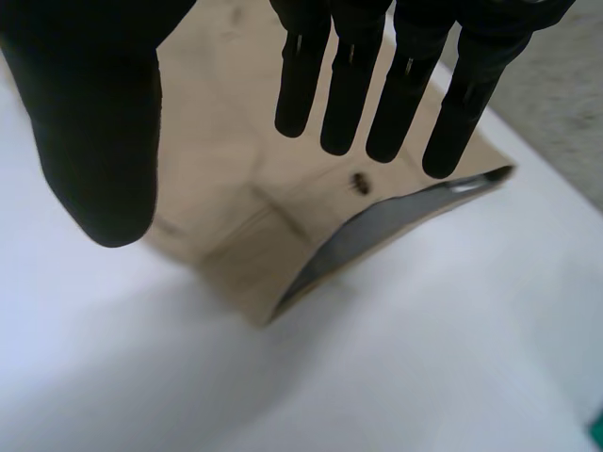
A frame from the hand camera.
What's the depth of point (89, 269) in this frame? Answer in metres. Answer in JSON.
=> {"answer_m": 0.193}
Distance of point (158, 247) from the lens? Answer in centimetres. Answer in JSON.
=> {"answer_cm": 21.2}
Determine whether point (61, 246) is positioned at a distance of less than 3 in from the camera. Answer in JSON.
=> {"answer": false}
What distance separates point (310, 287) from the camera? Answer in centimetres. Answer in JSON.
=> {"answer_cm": 23.6}
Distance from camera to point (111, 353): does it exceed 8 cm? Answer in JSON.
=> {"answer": true}
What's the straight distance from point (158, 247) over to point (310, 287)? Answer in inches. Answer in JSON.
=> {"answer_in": 3.7}
